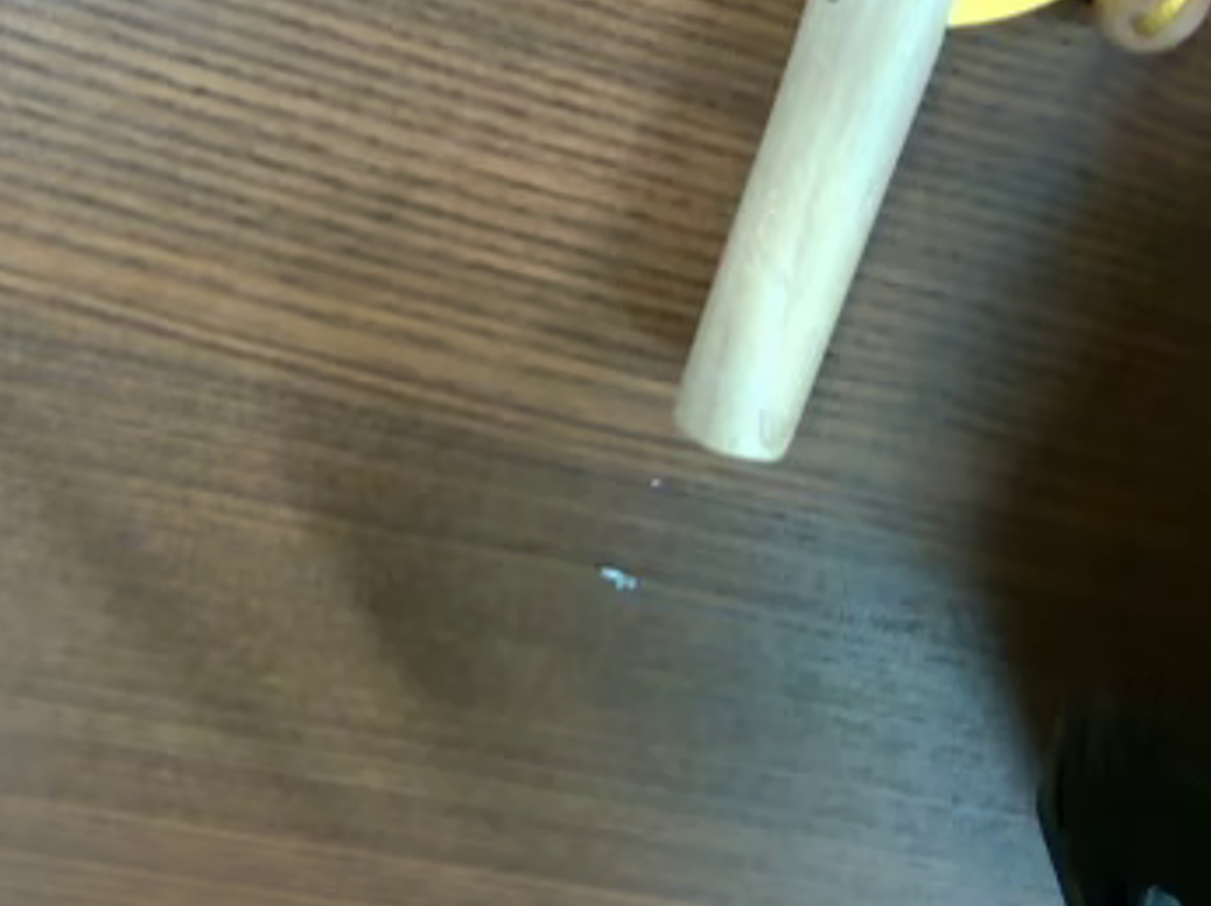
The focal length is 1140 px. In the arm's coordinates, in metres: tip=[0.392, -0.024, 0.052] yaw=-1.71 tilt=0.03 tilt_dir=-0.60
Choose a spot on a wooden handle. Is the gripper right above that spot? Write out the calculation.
Wooden handle: pixel (866, 54)
Going straight down, the gripper lands at: (494, 395)
Offset right in the image ≈ 0.039 m
Offset up in the image ≈ 0.049 m
Image right, in the arm's axes = (cos(yaw), sin(yaw)) = (cos(-1.71), sin(-1.71)) = (-0.139, -0.990)
Image up, in the arm's axes = (-sin(yaw), cos(yaw)) = (0.990, -0.139)
Move = offset right × image right + offset up × image up = 0.039 × (-0.139, -0.990) + 0.049 × (0.990, -0.139) = (0.043, -0.045) m
New position = tip + move = (0.392, -0.024) + (0.043, -0.045) = (0.435, -0.069) m
Distance to move = √(0.043² + (-0.045)²) = 0.062 m
Lined up (within 0.02 m)? 0.062 ≥ 0.02, so no
